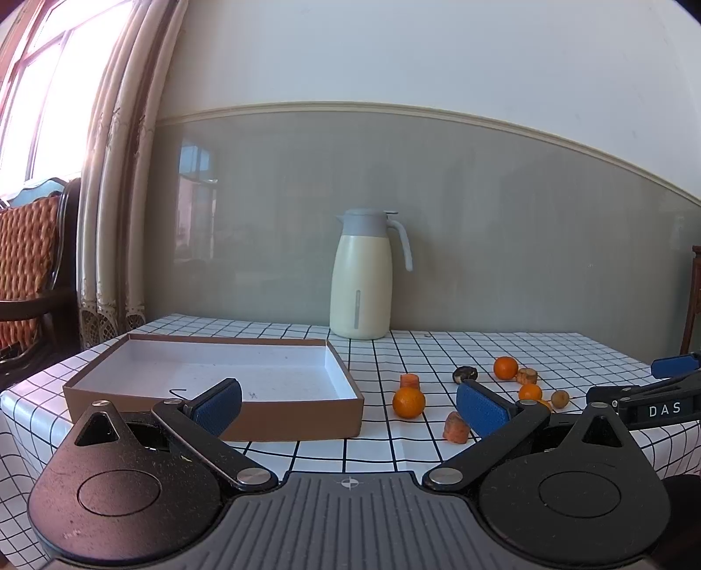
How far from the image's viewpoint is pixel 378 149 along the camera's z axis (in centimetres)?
74.0

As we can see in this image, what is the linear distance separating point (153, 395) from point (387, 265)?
1.666 feet

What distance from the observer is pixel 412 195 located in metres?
0.76

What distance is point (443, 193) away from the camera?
2.471ft

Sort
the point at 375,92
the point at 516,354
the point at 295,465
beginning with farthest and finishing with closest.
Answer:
the point at 375,92
the point at 516,354
the point at 295,465

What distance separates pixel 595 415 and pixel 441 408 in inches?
13.22

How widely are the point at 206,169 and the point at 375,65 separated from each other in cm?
52.8

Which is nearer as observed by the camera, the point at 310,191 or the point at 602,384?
the point at 602,384

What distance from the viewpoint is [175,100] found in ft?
2.36

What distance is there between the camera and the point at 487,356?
0.60 meters

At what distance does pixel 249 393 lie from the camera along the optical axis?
15.61 inches

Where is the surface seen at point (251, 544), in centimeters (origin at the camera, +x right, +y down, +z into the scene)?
(-1.6, 3.9, 4.1)

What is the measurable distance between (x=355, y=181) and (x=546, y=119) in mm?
607

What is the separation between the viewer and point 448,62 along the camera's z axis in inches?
27.56

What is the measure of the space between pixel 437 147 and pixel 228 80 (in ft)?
1.98

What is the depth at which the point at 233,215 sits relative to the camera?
0.77 metres

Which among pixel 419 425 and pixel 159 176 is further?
pixel 159 176

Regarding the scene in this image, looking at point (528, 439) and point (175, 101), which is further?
point (175, 101)

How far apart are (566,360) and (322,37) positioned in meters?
1.02

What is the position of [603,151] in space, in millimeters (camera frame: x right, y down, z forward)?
(796, -474, 716)

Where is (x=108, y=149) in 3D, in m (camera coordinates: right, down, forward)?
(-0.610, -0.385, 0.588)

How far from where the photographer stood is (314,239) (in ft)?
2.54

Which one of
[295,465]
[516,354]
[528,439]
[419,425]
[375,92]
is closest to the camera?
[528,439]
